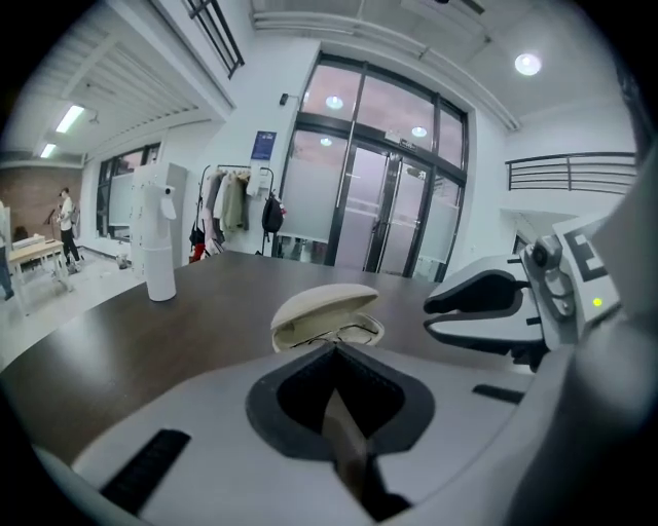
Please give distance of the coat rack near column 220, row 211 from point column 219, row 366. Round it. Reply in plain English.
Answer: roughly 6 feet
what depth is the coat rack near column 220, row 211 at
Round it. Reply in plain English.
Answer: It's about 5 feet away.
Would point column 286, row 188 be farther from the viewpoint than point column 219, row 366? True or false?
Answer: True
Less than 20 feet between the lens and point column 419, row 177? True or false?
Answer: True
